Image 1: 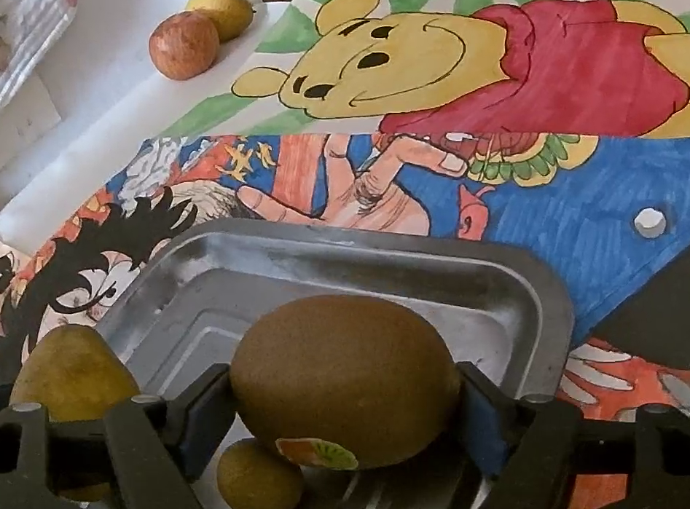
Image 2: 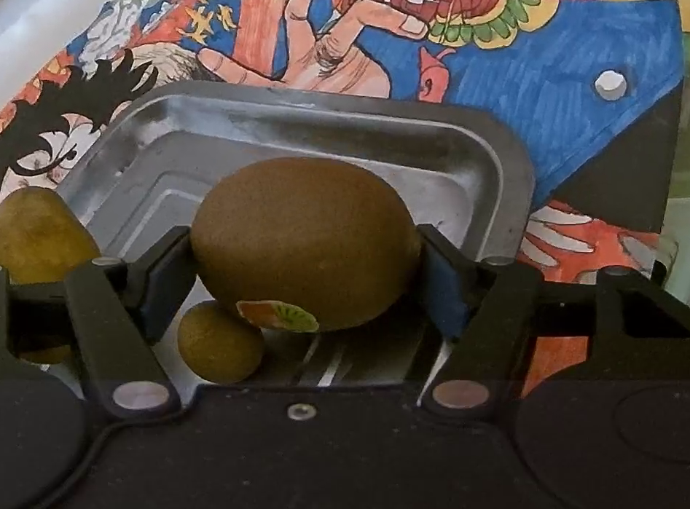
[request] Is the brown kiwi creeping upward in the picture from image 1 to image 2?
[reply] yes
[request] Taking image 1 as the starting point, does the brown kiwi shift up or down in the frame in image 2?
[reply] up
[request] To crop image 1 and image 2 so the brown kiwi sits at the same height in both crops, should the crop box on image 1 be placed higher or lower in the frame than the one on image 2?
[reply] lower
